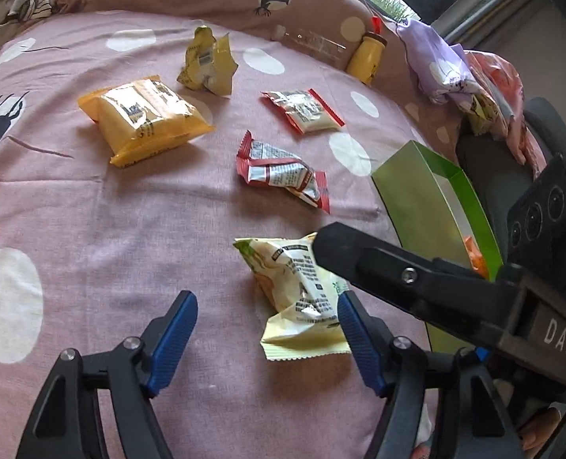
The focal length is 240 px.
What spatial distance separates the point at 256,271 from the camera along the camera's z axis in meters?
0.138

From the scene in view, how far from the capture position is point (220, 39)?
0.167 m

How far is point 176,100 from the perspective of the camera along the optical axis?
0.152 metres

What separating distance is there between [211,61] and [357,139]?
0.210 meters

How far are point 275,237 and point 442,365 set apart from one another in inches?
5.24

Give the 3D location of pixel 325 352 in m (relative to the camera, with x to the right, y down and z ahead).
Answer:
(0.024, 0.066, 0.118)

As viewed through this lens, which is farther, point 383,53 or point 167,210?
point 383,53

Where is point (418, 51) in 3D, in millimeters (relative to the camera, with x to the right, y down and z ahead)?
(358, -460, 425)

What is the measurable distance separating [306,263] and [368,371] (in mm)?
70

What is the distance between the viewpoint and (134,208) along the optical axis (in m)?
0.132

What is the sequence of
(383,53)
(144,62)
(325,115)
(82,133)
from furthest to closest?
(383,53)
(325,115)
(144,62)
(82,133)

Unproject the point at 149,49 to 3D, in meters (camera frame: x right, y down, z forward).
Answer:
(-0.149, -0.208, 0.189)

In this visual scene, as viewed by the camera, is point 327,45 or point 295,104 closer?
point 295,104

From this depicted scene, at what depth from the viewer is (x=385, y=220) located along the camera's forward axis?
0.816ft

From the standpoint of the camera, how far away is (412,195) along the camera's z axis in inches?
8.97

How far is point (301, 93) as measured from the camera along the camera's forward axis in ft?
0.884

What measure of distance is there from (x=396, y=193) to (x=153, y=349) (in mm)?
260

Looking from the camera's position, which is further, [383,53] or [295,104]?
[383,53]

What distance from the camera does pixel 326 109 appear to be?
284mm

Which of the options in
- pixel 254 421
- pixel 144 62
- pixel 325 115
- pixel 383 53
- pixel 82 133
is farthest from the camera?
pixel 383 53

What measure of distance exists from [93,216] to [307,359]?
0.163 m

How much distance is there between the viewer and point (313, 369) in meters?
0.139

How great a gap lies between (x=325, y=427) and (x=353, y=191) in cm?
21.4
